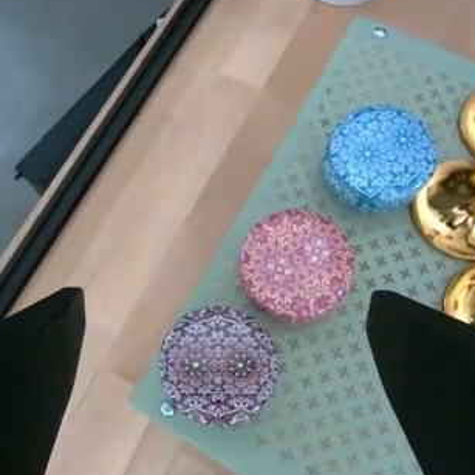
<question>Planning a pinch grasp on the round pink patterned candle near (299, 259): how wide is it? [cm]</question>
<answer>~6.2 cm</answer>
